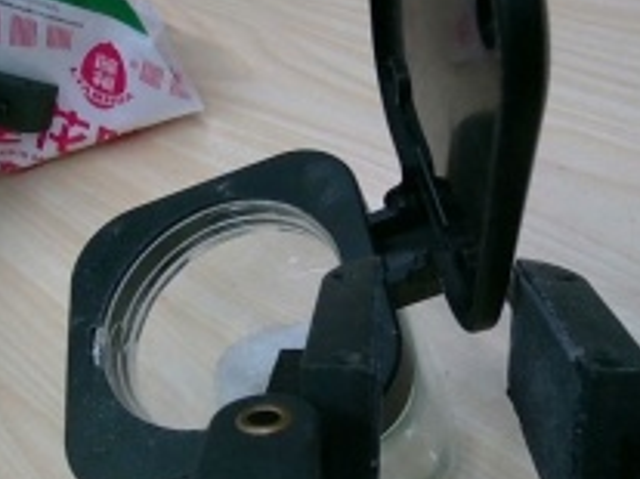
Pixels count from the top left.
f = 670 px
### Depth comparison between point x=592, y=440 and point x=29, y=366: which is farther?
point x=29, y=366

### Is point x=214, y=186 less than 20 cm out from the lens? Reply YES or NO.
YES.

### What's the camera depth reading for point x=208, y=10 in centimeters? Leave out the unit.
36.2

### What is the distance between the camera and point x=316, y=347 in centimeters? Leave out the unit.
8.1

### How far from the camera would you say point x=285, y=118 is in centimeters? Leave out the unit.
29.8

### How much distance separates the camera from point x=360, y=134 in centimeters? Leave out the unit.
28.0

